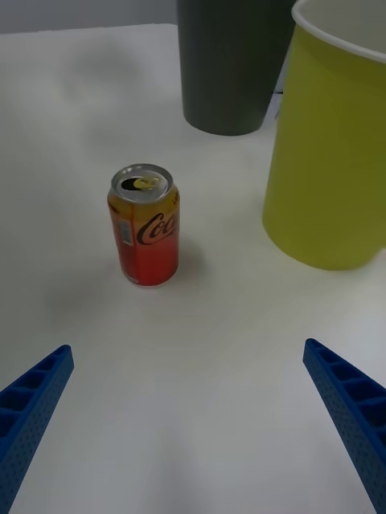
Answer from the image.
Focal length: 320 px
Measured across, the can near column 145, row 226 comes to 0.061 meters.
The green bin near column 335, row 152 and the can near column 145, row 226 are 0.178 meters apart.
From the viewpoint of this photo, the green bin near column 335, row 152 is 0.274 meters away.
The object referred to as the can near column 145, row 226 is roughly 0.127 meters long.
